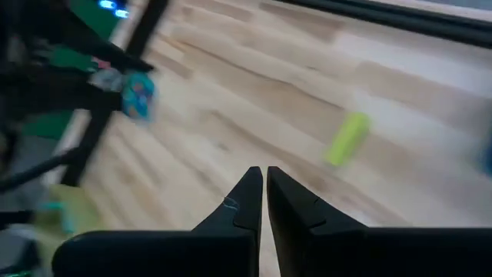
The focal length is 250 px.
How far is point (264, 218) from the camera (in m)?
0.382
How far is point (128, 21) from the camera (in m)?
0.701
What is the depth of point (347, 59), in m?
0.363
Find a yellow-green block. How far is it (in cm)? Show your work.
Location: (354, 129)
Opposite edges: (333, 164), (363, 114)
Size in pixels = √((363 - 333)² + (164 - 114)²) = 58 px
True size ≈ 7.8 cm
Depth = focal length × true size / size in pixels = 250 × 7.8 / 58 = 33.6 cm
